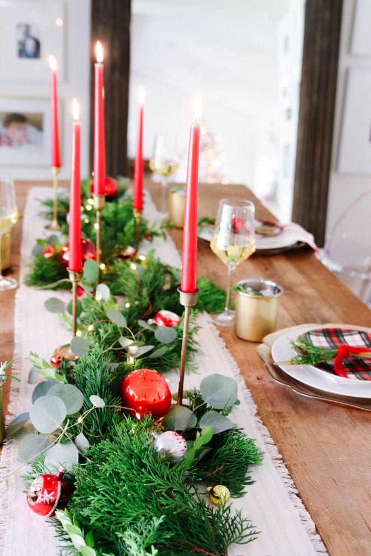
(1) What is the real-world size of the wine glass located at <232, 243> at its longest? I need it in cm. Leave out the unit.
Solution: 23
(2) I'm wondering whether the shiny red ball ornament located at <145, 393> is less wide than 10 cm. Yes or no?
Solution: yes
(3) teleop here, will the gold julep cup located at <256, 308> fit between the pads at 16 cm open? Yes or no?
Solution: yes
(4) Tell me if the wine glass located at <232, 243> would slide into a 5.4 cm opening without touching the sides. Yes or no?
Solution: no
(5) Depth-wise, the red taper candle located at <192, 209> or the gold julep cup located at <256, 308>: which comes first?
Solution: red taper candle
